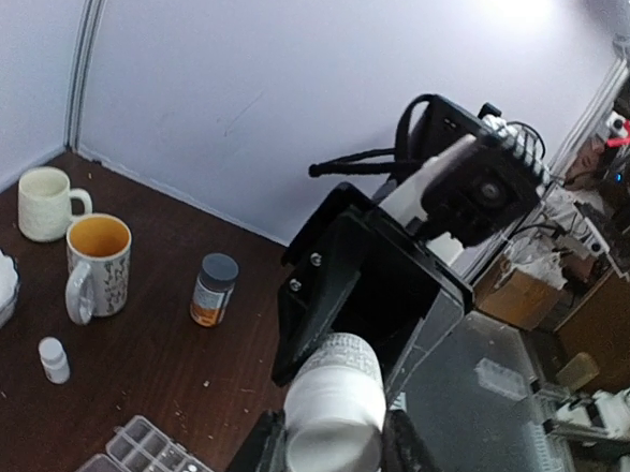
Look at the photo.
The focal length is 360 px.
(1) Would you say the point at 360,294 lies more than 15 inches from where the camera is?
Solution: Nope.
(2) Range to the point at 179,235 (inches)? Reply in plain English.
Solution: Looking through the camera, the point at 179,235 is about 25.5 inches away.
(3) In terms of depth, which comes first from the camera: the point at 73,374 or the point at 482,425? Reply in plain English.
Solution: Between the point at 73,374 and the point at 482,425, the one closer to the camera is the point at 73,374.
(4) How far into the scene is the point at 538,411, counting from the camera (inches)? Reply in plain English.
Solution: The camera is separated from the point at 538,411 by 25.0 inches.
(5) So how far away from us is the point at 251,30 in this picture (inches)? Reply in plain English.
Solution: The point at 251,30 has a depth from the camera of 23.6 inches.
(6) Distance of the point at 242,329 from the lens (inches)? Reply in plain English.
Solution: From the viewpoint of this photo, the point at 242,329 is 21.4 inches away.
